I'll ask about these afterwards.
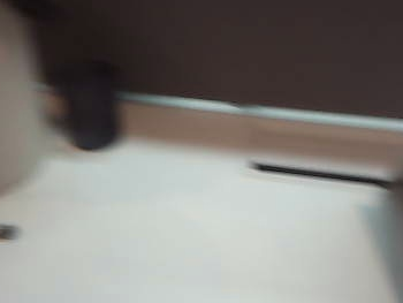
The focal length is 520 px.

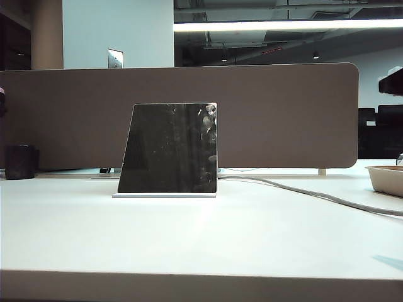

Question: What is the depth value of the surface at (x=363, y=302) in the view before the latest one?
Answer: about 48 cm

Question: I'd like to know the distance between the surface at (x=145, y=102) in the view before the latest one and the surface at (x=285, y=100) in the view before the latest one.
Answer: about 21 cm

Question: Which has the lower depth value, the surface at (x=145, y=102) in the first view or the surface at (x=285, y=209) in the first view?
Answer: the surface at (x=285, y=209) in the first view

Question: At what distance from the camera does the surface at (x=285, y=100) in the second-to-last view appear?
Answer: about 74 cm

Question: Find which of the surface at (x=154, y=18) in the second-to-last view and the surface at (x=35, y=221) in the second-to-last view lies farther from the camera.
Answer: the surface at (x=154, y=18) in the second-to-last view

